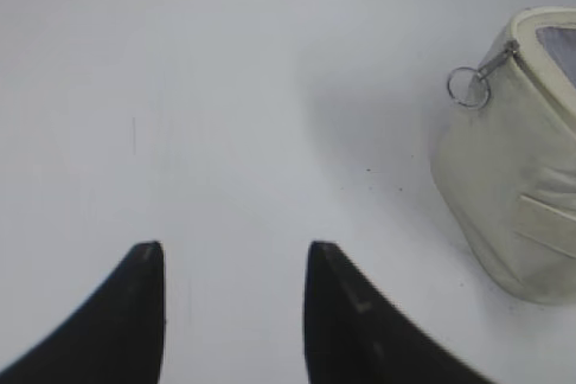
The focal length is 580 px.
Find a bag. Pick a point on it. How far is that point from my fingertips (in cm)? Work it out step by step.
Where the fingertips would meet: pixel (234, 298), depth ≈ 12.0 cm
Bag: pixel (530, 183), depth ≈ 35.0 cm
Forward = object depth - fingertip depth = 35.0 - 12.0 = 23.0 cm
Right of the fingertips ≈ 18.1 cm
Down from the fingertips ≈ -0.2 cm
Straight-line distance = √(forward² + right² + down²) = √(23.0² + 18.1² + (-0.2)²) = 29.3 cm
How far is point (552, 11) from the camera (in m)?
0.386
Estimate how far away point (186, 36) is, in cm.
55.1
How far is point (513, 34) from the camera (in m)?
0.364
